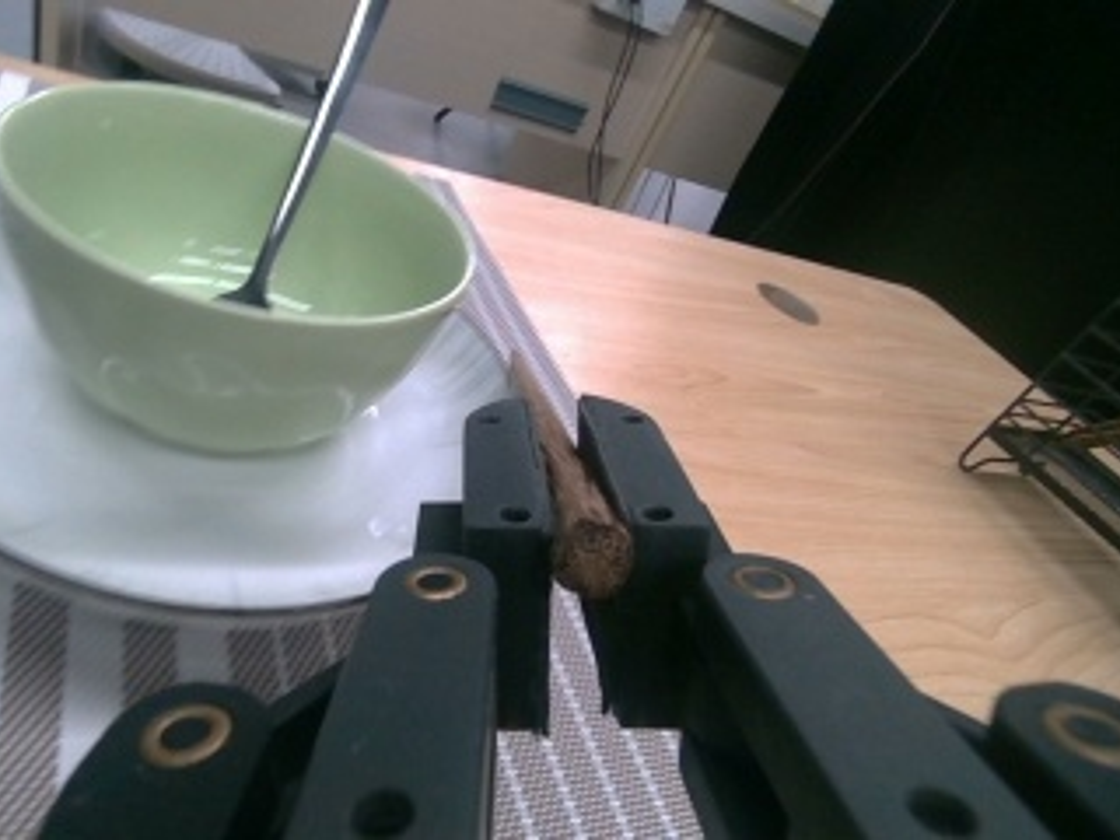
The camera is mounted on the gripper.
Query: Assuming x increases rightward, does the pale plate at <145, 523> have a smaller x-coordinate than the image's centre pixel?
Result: yes
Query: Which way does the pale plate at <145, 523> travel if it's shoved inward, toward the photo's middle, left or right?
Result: right
